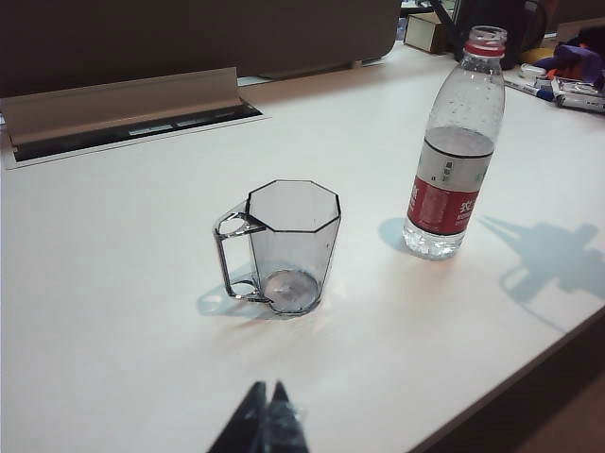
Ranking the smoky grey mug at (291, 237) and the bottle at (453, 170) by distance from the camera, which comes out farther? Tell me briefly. The bottle sits farther back.
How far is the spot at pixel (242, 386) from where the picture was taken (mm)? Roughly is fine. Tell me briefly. Roughly 334 mm from the viewpoint.
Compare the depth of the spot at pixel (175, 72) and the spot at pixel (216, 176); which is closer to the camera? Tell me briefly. The spot at pixel (216, 176), I think.
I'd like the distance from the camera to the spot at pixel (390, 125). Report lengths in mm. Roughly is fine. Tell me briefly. Close to 739 mm.
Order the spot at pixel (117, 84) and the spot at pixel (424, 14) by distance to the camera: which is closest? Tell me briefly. The spot at pixel (117, 84), it seems.
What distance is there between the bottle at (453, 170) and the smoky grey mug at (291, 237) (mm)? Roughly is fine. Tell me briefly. I get 173 mm.
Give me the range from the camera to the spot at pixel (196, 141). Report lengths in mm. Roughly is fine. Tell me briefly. The depth is 655 mm.
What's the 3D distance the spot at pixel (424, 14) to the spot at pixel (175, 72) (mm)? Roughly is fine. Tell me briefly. Somewhere around 737 mm.
